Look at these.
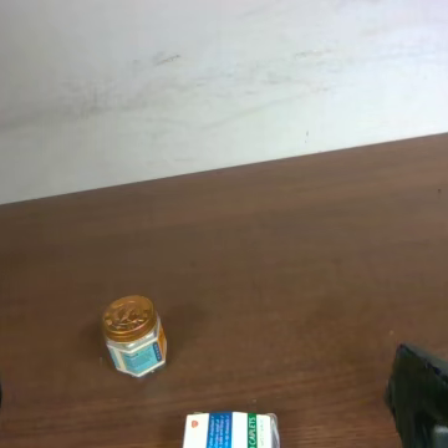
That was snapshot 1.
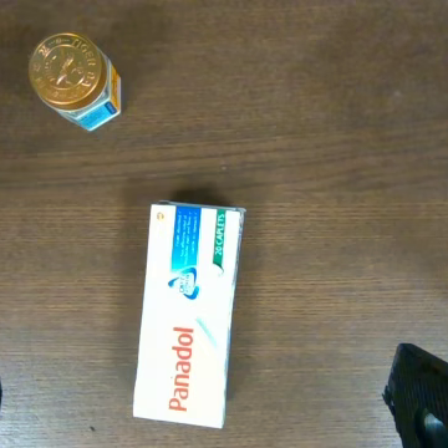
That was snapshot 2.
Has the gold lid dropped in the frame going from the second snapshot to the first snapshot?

Yes

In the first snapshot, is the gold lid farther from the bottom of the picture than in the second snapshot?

No

